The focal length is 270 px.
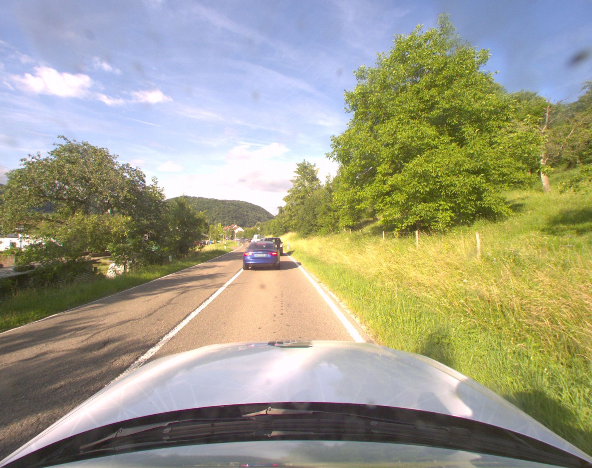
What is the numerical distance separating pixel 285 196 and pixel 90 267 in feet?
135

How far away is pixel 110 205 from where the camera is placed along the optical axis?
1393 cm

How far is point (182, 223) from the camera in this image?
21.7m

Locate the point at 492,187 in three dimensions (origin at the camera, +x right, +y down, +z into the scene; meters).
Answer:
(9.30, -2.16, 13.31)

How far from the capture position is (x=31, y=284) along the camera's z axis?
29.3 feet

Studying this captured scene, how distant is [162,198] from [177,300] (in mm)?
13813

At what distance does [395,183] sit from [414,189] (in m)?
2.38

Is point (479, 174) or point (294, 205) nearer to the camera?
point (479, 174)

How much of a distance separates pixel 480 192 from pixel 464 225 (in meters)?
1.87

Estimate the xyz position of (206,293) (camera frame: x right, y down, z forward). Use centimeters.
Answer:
(-251, 164, 750)

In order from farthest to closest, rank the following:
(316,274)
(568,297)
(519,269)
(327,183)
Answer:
1. (327,183)
2. (316,274)
3. (519,269)
4. (568,297)

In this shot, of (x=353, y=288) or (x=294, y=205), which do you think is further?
(x=294, y=205)

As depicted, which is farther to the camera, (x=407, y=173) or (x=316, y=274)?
(x=407, y=173)

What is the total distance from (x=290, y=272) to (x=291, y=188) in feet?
121

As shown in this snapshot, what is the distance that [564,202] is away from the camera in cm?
1506

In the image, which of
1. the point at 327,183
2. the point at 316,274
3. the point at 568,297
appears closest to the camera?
the point at 568,297

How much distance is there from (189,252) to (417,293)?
19.5 metres

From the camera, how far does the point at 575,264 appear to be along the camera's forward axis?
18.0 feet

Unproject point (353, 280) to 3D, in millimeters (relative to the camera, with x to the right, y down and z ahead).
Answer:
(1767, 1438, 8593)

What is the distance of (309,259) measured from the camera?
17.4 meters

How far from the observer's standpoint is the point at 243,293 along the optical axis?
743 centimetres

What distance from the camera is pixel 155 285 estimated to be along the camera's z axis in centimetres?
901

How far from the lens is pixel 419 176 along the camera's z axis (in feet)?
49.5
